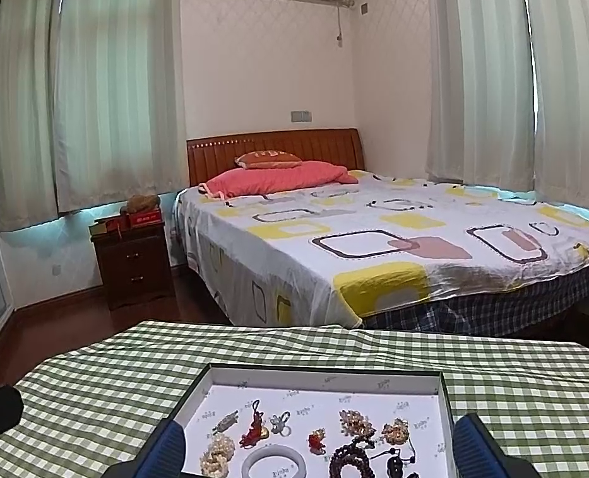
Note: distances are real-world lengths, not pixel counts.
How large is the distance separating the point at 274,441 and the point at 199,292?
2.005 metres

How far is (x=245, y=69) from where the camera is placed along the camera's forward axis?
8.719ft

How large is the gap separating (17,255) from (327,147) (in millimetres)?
2404

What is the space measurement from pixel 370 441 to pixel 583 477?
256mm

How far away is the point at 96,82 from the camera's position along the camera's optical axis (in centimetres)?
213.9

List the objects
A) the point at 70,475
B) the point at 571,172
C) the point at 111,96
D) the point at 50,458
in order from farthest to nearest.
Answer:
the point at 111,96
the point at 571,172
the point at 50,458
the point at 70,475

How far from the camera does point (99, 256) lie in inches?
82.67

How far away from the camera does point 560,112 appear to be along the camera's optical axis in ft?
4.585

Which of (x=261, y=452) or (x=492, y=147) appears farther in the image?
(x=492, y=147)

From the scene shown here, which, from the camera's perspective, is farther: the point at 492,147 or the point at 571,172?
the point at 492,147

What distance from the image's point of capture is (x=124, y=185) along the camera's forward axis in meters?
2.364

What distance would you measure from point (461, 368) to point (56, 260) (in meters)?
2.597

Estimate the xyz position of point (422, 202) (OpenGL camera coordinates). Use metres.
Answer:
(0.541, 0.170, -1.599)

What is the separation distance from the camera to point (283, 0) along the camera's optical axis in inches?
104.07

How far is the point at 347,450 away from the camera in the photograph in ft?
1.194

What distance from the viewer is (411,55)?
235.7 cm

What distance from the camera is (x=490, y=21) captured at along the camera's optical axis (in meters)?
1.630

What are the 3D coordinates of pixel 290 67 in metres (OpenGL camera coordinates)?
(-0.044, 1.339, -2.796)

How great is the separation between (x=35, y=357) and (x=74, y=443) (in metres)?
1.677

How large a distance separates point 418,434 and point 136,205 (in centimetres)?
221.3

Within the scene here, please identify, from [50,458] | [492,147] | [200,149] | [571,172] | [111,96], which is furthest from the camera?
[200,149]

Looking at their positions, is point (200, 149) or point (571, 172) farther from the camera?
point (200, 149)

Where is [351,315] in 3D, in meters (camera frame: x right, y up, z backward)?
(0.106, -0.142, -0.706)
